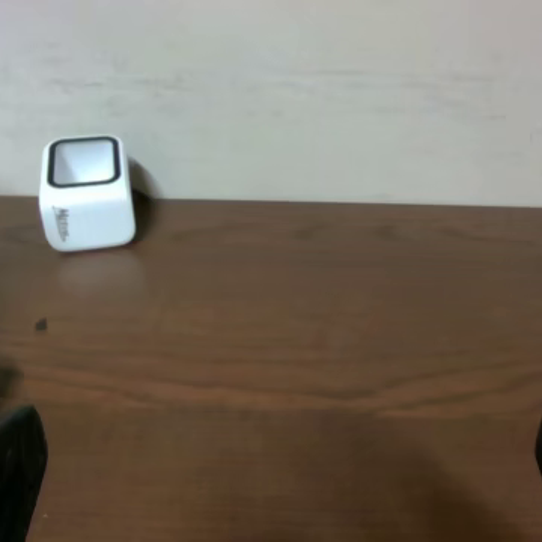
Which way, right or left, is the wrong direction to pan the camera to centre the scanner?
Right.
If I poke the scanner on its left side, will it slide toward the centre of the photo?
Yes.
